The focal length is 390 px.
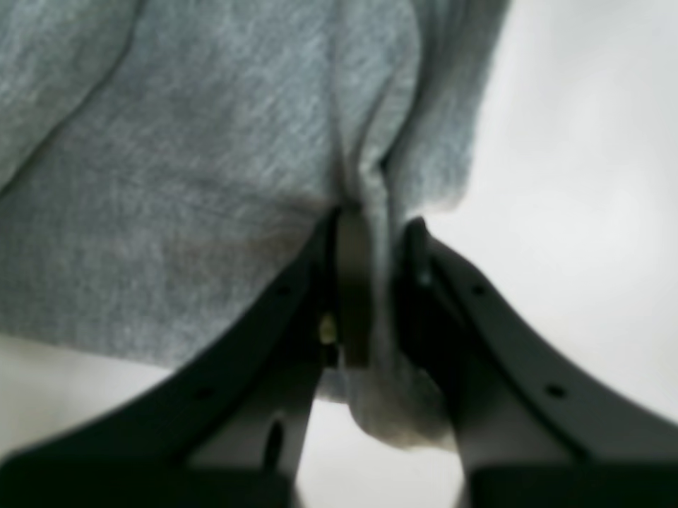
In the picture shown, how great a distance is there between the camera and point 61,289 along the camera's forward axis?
0.138 meters

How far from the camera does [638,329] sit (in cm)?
10.8

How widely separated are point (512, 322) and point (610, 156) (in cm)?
6.4

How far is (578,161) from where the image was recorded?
0.101m

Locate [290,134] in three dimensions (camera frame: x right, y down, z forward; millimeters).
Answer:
(-14, -35, 116)

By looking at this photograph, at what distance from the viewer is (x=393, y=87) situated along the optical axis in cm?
10.5

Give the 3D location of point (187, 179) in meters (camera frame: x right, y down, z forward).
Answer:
(-0.046, -0.023, 0.124)

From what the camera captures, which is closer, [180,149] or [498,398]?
[498,398]

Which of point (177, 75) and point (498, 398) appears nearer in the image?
point (498, 398)

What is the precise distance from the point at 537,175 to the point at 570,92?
0.076ft

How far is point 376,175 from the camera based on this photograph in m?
0.106

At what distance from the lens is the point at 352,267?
9.2 centimetres

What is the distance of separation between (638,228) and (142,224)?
0.150 m

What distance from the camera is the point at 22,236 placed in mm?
136

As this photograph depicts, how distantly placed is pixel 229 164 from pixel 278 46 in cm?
3.7

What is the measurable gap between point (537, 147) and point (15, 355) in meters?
0.189

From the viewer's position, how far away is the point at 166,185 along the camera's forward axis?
126 mm

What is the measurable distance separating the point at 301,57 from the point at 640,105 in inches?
3.68

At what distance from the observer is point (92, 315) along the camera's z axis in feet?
0.453

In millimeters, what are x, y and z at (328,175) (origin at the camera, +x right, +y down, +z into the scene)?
(-3, -23, 116)
